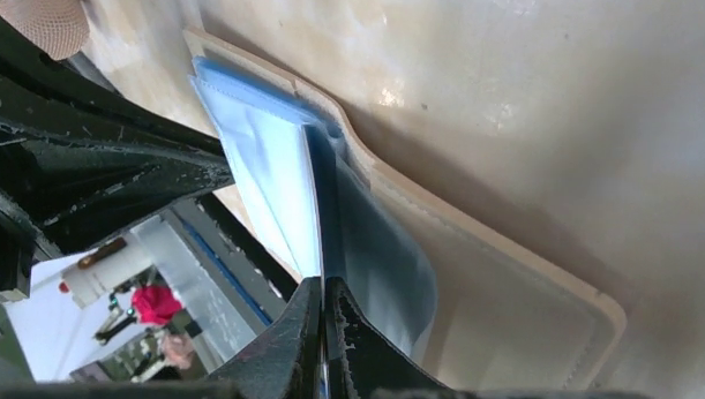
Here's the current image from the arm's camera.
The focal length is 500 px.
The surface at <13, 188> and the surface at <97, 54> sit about 9.4 inches from each other.
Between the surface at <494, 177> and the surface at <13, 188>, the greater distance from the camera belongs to the surface at <13, 188>.
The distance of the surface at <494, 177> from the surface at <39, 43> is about 11.6 inches.
